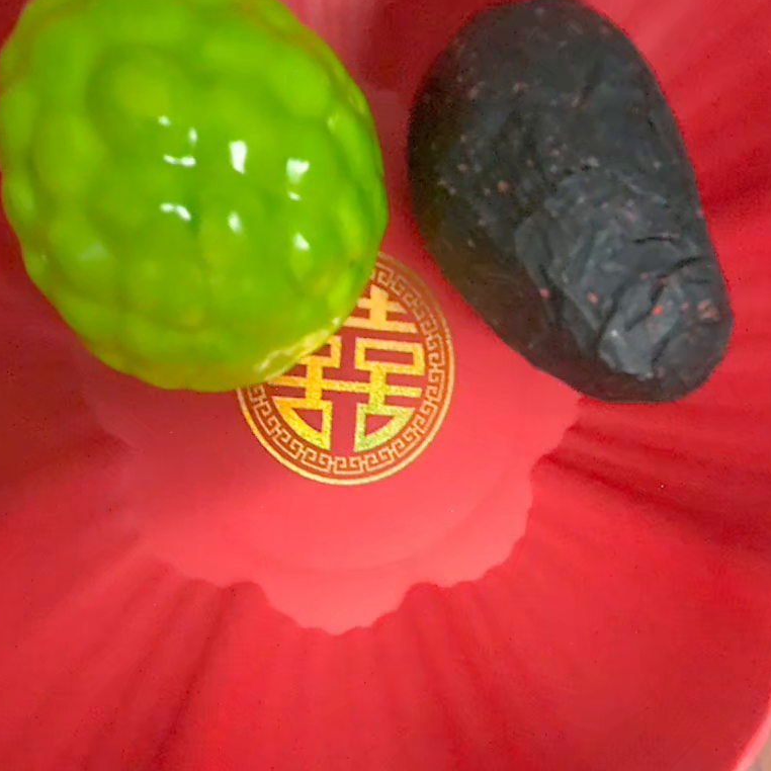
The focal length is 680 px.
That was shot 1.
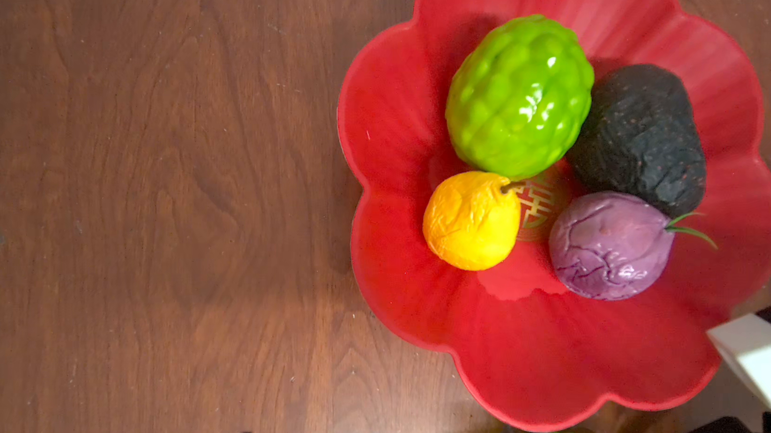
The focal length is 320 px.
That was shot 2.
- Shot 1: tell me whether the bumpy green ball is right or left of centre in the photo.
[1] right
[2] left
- [2]
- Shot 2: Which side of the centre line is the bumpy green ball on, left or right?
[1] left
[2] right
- [2]
